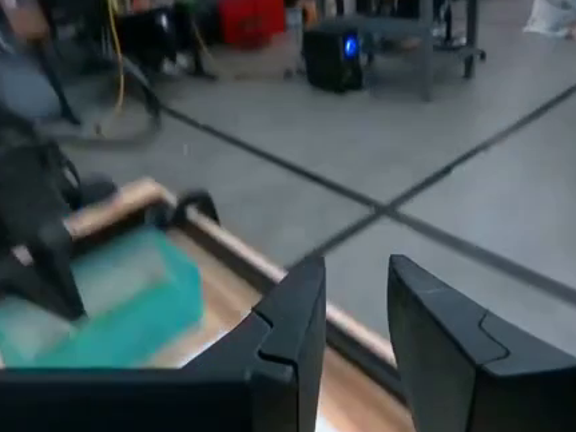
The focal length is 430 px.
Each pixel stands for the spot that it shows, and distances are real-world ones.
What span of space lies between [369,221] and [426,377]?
1.972m

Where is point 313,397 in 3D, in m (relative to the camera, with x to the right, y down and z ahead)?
(0.005, 0.033, 0.080)

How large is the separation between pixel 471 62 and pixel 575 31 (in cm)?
160.6

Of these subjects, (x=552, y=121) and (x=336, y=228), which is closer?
(x=336, y=228)

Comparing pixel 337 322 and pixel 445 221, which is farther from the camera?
pixel 445 221

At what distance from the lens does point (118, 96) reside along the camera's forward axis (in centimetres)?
435.6

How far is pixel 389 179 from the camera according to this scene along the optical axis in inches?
90.28

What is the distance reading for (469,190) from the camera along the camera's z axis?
210.3 centimetres

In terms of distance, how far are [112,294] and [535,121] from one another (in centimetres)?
281.8

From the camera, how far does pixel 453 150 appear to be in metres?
2.450

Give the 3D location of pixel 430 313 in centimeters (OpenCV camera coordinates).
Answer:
(2.5, 1.7, 7.4)

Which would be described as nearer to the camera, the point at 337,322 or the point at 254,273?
the point at 337,322

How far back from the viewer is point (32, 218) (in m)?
0.368

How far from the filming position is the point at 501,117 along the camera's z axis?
2707 mm

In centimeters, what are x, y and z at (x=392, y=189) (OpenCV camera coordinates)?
(53.8, -13.7, 220.0)

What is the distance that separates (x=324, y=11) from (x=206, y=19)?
1668 mm

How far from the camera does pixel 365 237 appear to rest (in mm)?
1914

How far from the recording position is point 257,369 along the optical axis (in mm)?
58

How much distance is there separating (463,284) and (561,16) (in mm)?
3837

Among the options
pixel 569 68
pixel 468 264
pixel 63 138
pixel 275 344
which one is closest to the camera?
pixel 275 344

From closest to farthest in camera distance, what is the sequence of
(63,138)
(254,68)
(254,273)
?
(254,273) → (63,138) → (254,68)

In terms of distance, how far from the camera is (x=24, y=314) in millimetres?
479

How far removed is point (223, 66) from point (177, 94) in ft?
2.618
